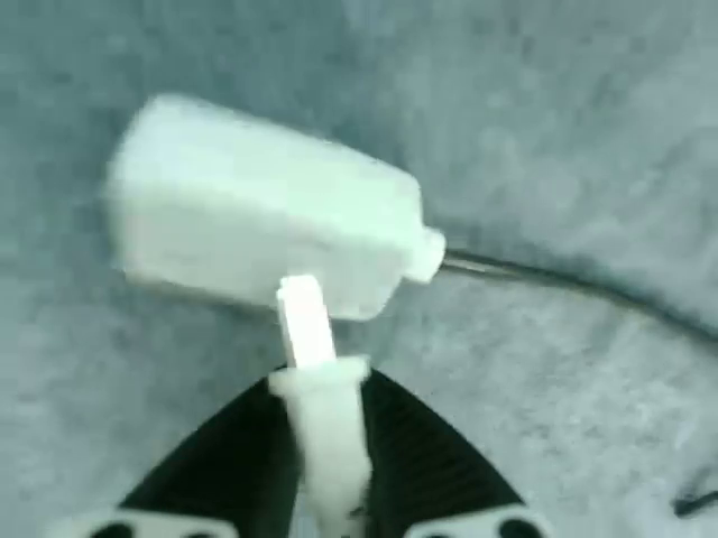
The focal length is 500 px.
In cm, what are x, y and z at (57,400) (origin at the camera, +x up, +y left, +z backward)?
(-3.2, 7.6, -12.3)

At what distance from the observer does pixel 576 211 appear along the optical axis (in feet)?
0.328

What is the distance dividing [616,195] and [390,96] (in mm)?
48

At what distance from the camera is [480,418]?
0.129 meters

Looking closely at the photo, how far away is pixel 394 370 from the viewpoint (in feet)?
0.394

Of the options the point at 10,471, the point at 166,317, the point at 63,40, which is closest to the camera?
the point at 63,40

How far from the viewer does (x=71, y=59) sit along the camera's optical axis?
0.084 m

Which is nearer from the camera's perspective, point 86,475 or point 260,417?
point 260,417

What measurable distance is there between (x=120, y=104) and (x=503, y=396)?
10.4 cm

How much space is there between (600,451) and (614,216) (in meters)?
0.070

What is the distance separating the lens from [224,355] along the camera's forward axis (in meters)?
0.117

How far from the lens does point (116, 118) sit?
0.089 metres

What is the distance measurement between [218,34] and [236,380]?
0.248 ft

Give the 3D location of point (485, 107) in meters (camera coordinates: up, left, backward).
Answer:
(0.029, -0.020, -0.089)

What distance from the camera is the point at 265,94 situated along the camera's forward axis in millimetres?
87

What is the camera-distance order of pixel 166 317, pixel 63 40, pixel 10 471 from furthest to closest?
pixel 10 471 > pixel 166 317 > pixel 63 40

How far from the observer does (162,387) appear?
12.1 centimetres

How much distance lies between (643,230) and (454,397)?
0.057 metres

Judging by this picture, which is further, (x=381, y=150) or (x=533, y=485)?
(x=533, y=485)

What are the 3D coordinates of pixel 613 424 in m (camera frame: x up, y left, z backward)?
(-0.040, -0.062, -0.131)

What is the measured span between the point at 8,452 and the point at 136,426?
0.037 metres

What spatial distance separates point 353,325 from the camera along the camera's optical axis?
0.113m

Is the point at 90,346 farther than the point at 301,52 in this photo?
Yes
